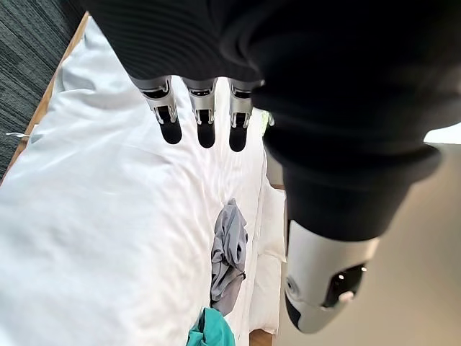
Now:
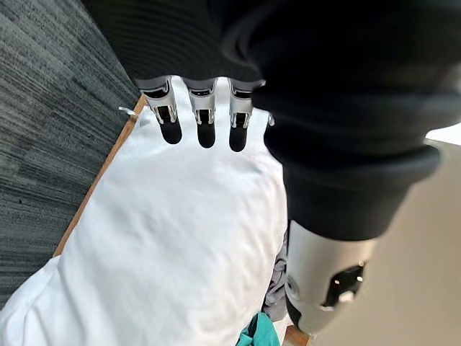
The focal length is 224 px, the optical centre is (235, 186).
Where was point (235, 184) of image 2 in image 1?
[147, 179]
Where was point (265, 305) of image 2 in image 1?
[213, 301]
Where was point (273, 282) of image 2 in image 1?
[215, 275]
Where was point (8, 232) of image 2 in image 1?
out of view
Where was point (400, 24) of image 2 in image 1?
on the gripper
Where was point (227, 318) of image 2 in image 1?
[168, 311]
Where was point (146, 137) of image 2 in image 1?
[40, 151]
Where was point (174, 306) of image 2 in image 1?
[104, 311]
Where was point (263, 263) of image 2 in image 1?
[196, 251]
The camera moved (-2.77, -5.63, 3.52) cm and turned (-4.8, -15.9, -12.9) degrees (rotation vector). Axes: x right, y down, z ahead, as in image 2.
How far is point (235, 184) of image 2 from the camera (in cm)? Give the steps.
Match in image 1: (147, 179)
Lens distortion: small
Without the rotation = (147, 179) rotated by (4.8, 15.9, 12.9) degrees = (218, 150)
Parallax in y = 150 - 184 = -34 px
Pixels from centre = 150 - 186 = -36 px
Depth = (focal length * move down - pixels from centre * move ahead) / parallax = (224 * (-5.63) - (-36) * 3.52) / (-34) = (-1261.12 - (-126.72)) / (-34) = -1134.4 / (-34) = 33.4 cm
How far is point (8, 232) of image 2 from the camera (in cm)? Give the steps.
Match in image 1: out of view, so can't triangulate
Estimated depth: about 57.0 cm
